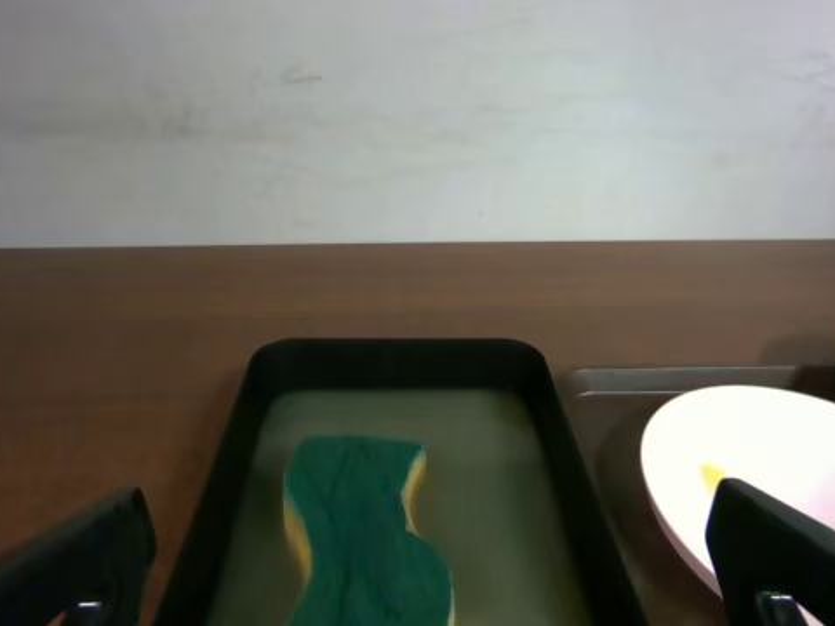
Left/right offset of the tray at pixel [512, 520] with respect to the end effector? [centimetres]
4.2 centimetres right.
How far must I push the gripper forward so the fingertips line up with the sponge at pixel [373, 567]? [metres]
0.098 metres forward.
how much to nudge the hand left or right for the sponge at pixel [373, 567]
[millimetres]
Probably 26 millimetres left.
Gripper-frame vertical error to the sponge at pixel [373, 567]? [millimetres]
The gripper should go 131 millimetres down.
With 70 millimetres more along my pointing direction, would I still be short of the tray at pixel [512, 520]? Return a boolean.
True
